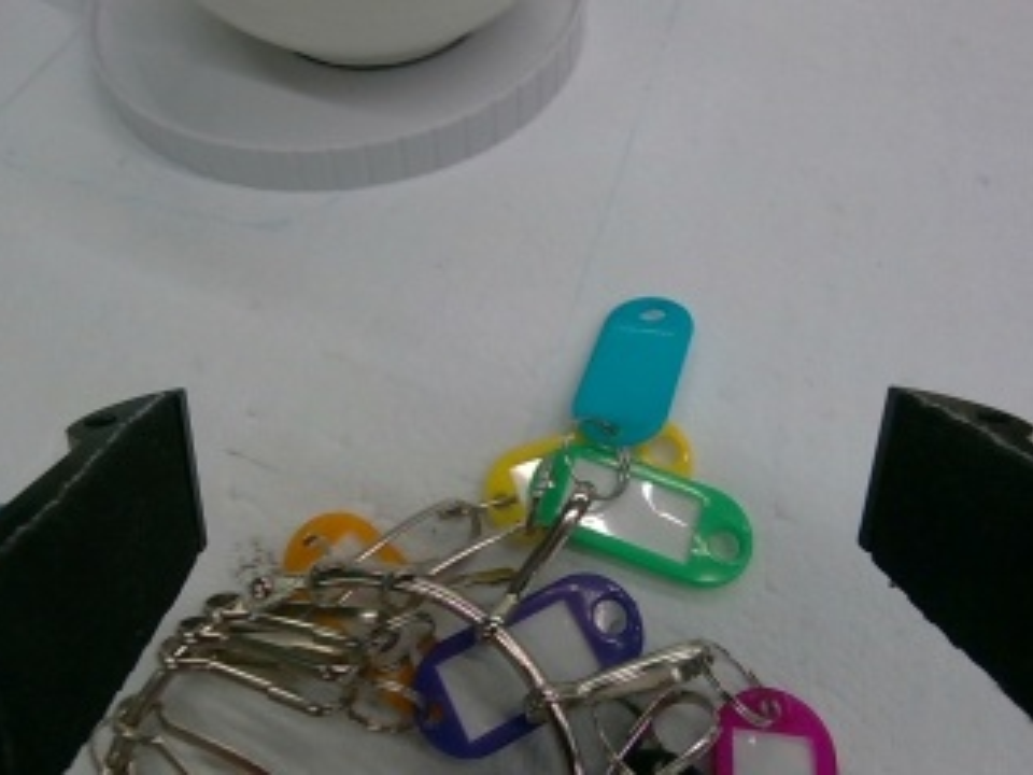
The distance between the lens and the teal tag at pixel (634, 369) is 16.2 cm.
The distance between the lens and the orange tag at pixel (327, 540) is 14.7 cm.
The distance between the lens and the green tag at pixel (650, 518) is 14.8 cm.
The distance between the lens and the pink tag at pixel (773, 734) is 12.6 cm.
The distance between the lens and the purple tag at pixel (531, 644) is 13.3 cm.
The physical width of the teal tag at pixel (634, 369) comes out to 2.1 cm.
